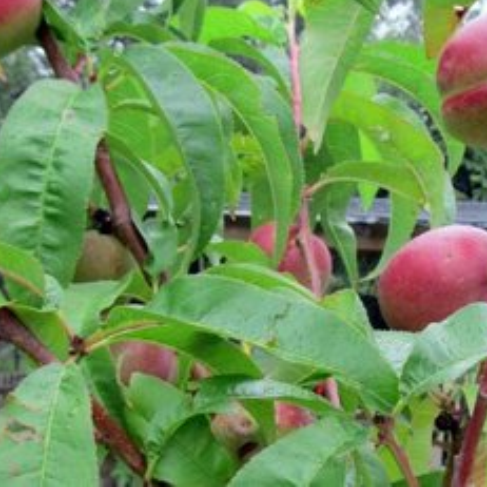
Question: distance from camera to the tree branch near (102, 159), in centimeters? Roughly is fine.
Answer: ~78 centimeters

